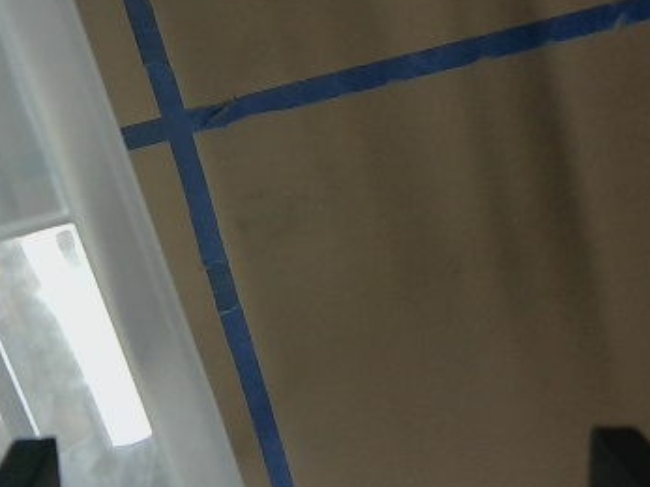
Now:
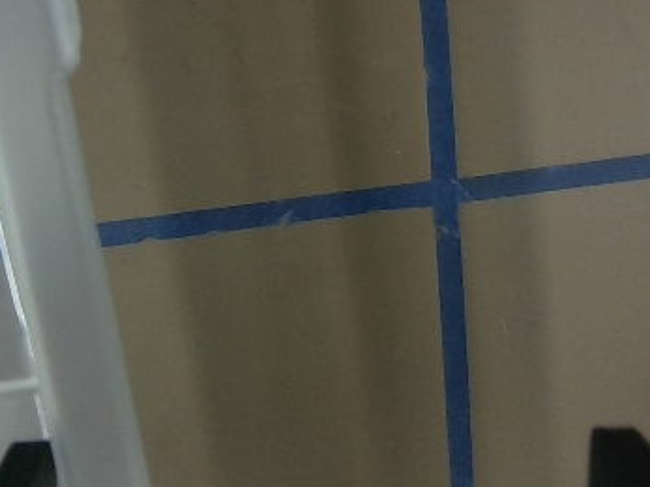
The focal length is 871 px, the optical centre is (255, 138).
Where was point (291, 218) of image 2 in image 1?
[625, 20]
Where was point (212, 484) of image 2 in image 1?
[555, 301]
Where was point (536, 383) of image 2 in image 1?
out of view
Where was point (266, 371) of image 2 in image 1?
[606, 181]
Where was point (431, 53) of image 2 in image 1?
out of view
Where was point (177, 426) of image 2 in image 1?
[518, 245]
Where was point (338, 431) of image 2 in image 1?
out of view
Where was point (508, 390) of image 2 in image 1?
out of view
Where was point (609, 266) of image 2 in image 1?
out of view
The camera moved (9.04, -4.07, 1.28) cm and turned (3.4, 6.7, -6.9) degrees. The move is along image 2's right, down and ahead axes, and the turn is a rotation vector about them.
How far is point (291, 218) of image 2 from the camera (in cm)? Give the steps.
Same point in image 1: (625, 20)
Lens distortion: small
With the camera's turn undone = (625, 20) rotated by (-3.4, -6.7, 6.9) degrees = (516, 113)
Shift in x = 516 − 291 = 225 px
Pixels from centre = 516 − 255 = 261 px
Depth = (focal length × move right − pixels from centre × move ahead) ÷ shift = (871 × 9.04 − 261 × 1.28) ÷ 225 = (7873.84 − 334.08) ÷ 225 = 7539.76 ÷ 225 = 33.5 cm
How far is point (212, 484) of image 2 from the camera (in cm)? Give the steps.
Same point in image 1: (555, 301)
Lens distortion: small
With the camera's turn undone = (555, 301) rotated by (-3.4, -6.7, 6.9) degrees = (424, 378)
Shift in x = 424 − 212 = 212 px
Pixels from centre = 424 − 255 = 169 px
Depth = (focal length × move right − pixels from centre × move ahead) ÷ shift = (871 × 9.04 − 169 × 1.28) ÷ 212 = (7873.84 − 216.32) ÷ 212 = 7657.52 ÷ 212 = 36.1 cm
